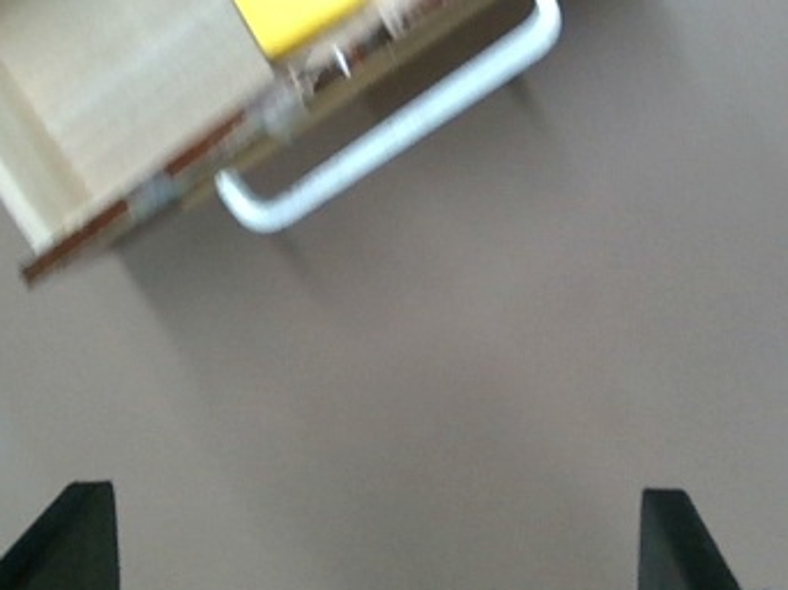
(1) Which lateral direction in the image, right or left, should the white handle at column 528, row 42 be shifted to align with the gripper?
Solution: left
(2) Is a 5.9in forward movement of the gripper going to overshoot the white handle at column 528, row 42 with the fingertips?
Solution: no
